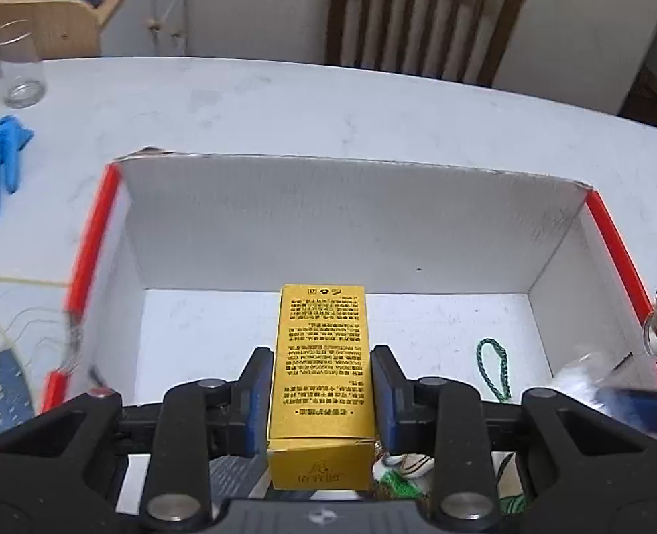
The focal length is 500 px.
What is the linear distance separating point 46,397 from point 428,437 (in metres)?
0.136

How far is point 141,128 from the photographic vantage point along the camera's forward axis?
0.426m

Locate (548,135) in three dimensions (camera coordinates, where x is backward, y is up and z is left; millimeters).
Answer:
(-506, 144, -246)

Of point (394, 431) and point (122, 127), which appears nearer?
point (394, 431)

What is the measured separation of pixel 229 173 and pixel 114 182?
6.1 cm

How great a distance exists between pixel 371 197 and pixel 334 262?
0.183ft

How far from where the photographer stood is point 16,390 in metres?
0.261

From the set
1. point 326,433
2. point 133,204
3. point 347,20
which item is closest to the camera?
point 326,433

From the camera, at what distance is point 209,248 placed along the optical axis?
0.969 feet

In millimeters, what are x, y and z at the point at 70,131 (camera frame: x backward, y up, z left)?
(-416, 126, 244)

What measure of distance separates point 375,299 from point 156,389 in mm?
154

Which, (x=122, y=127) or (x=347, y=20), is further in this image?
(x=347, y=20)

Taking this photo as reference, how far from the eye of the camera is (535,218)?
0.293 meters

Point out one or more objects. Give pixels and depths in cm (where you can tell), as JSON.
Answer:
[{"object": "glass", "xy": [19, 64]}, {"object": "wooden chair", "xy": [421, 1], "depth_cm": 103.8}, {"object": "yellow carton", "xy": [324, 323], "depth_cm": 16.6}]

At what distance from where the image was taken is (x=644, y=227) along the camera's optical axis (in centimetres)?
43.3

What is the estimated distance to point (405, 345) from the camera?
0.318 metres

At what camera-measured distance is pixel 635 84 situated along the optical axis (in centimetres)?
242.8

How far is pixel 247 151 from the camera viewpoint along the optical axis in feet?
1.383
